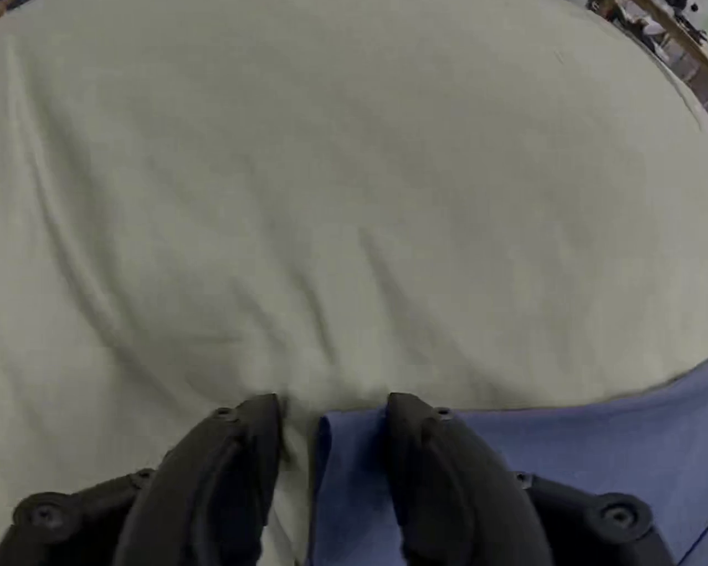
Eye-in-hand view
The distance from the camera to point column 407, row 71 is 0.175 metres.
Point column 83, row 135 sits 0.124 metres from the camera.
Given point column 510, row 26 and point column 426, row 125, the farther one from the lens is point column 510, row 26.
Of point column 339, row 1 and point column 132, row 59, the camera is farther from point column 339, row 1.
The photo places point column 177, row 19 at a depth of 0.169 metres.
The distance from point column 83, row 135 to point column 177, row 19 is 0.141 metres.
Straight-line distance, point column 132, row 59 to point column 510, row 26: 0.373 metres.
